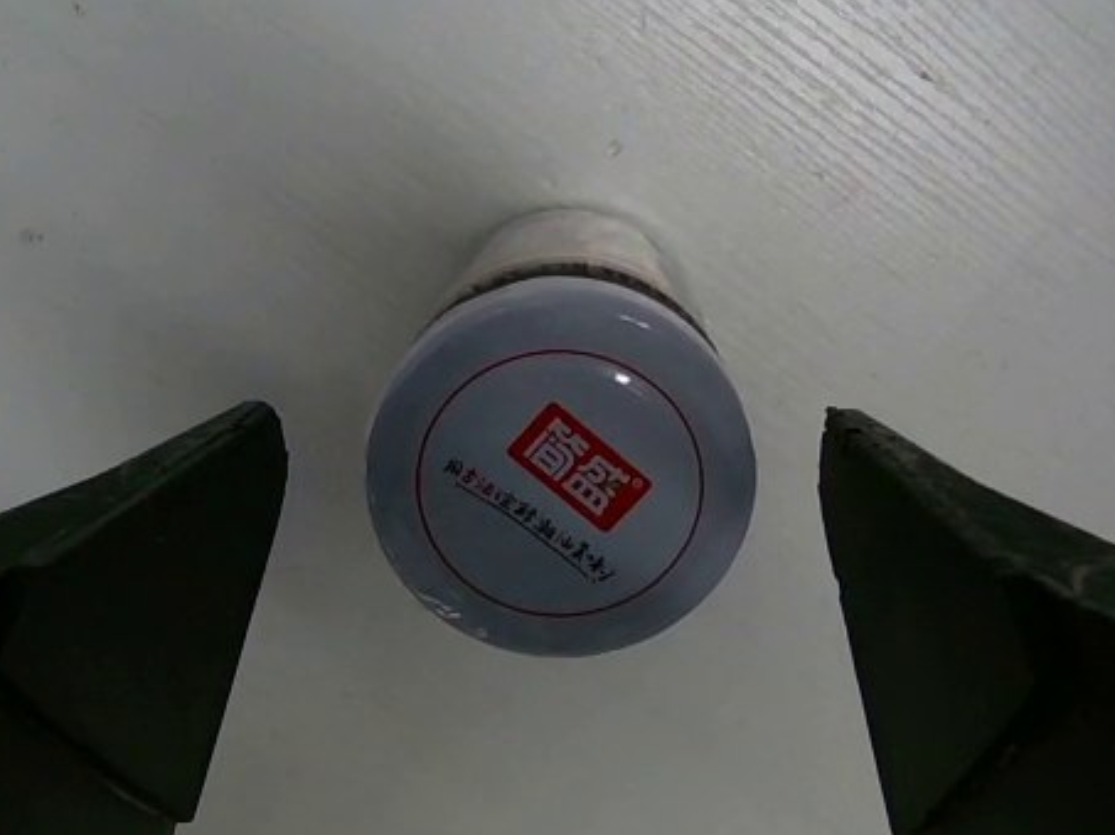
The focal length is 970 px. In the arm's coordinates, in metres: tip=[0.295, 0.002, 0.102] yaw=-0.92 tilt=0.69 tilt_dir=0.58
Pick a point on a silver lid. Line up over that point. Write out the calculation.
Silver lid: pixel (559, 493)
Where the gripper would land: (547, 428)
Offset right in the image ≈ 0.002 m
Offset up in the image ≈ -0.009 m
Image right, in the arm's axes = (cos(yaw), sin(yaw)) = (cos(-0.92), sin(-0.92)) = (0.606, -0.796)
Image up, in the arm's axes = (-sin(yaw), cos(yaw)) = (0.796, 0.606)
Move = offset right × image right + offset up × image up = 0.002 × (0.606, -0.796) + (-0.009) × (0.796, 0.606) = (-0.006, -0.007) m
New position = tip + move = (0.295, 0.002) + (-0.006, -0.007) = (0.289, -0.005) m
Distance to move = √((-0.006)² + (-0.007)²) = 0.009 m
Lined up before moving (within 0.02 m)? 0.009 < 0.02, so yes
